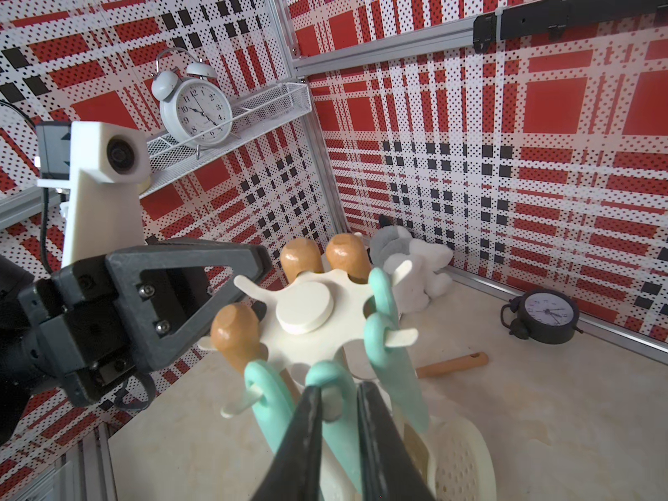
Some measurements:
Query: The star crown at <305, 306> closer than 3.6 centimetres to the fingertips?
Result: Nope
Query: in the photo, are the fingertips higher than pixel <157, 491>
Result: Yep
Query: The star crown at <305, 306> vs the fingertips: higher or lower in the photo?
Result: Higher
